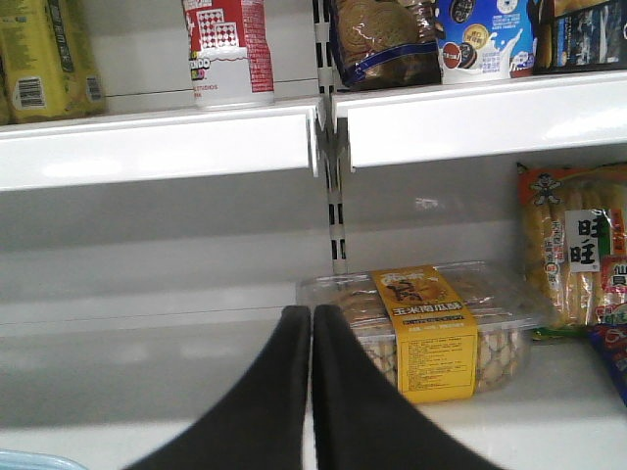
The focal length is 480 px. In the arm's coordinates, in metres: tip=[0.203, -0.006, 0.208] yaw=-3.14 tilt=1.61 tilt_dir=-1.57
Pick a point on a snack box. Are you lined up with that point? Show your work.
Snack box: at (431, 334)
Going straight down, the gripper lands: below the picture
Error right in the picture ≈ 0.088 m
Error up in the picture ≈ 0.266 m
Picture right, in the arm's axes = (cos(yaw), sin(yaw)) = (cos(-3.14), sin(-3.14)) = (-1.000, -0.002)
Picture up, in the arm's axes = (-sin(yaw), cos(yaw)) = (0.002, -1.000)
Move = error right × picture right + error up × picture up = 0.088 × (-1.000, -0.002) + 0.266 × (0.002, -1.000) = (-0.087, -0.266) m
Target = tip + move = (0.203, -0.006) + (-0.087, -0.266) = (0.116, -0.272) m
Length of the move = √((-0.087)² + (-0.266)²) = 0.280 m
Lined up (within 0.02 m)? 0.280 ≥ 0.02, so no
